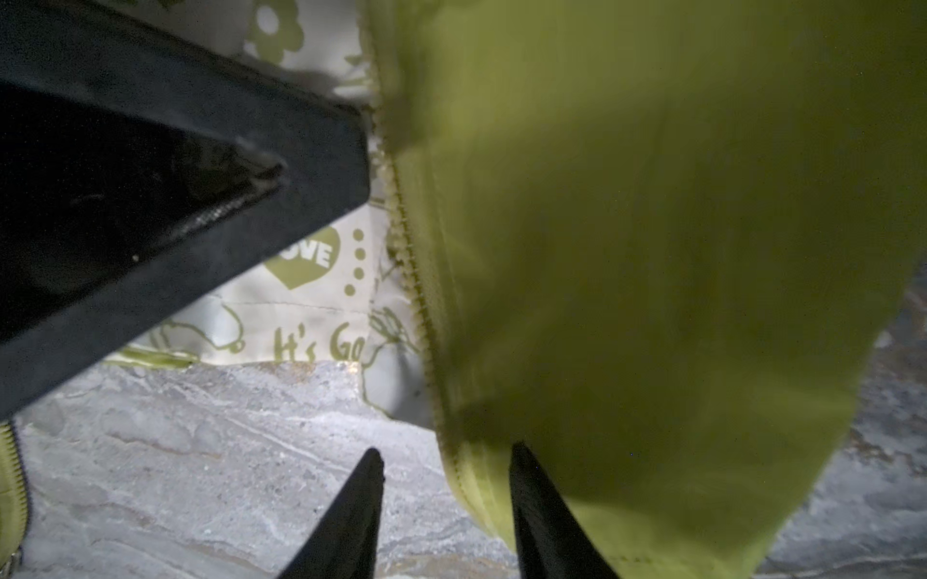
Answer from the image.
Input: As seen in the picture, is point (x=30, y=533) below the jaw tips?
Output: yes
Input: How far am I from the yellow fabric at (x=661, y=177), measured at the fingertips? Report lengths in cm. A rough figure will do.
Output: roughly 10cm
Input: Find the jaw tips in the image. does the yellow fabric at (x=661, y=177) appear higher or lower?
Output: higher
